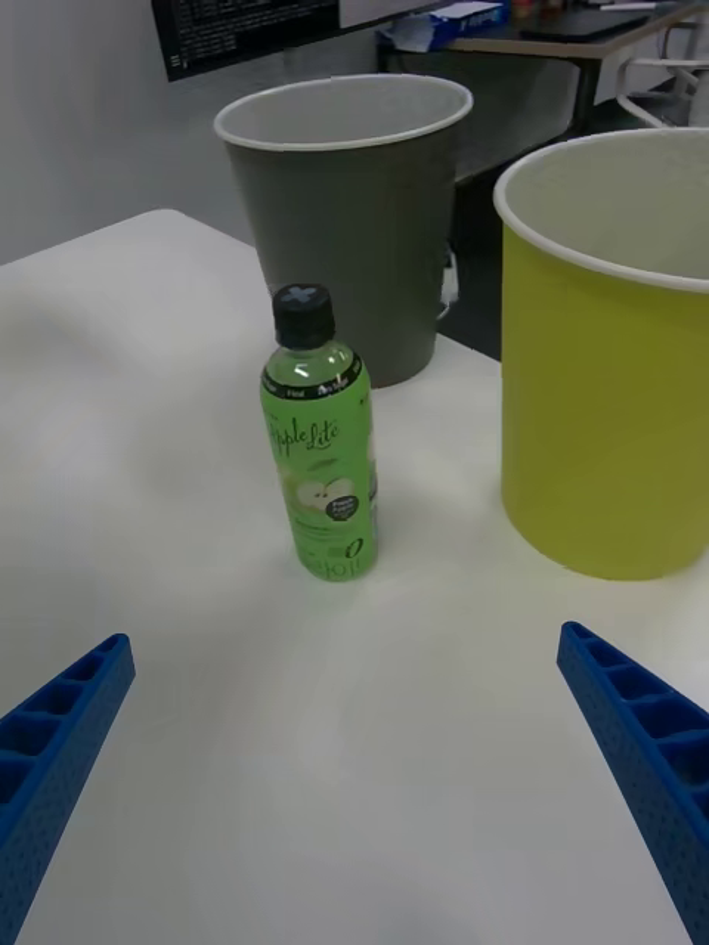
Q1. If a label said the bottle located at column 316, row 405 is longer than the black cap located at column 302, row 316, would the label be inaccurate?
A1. no

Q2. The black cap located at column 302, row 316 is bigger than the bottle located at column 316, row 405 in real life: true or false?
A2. false

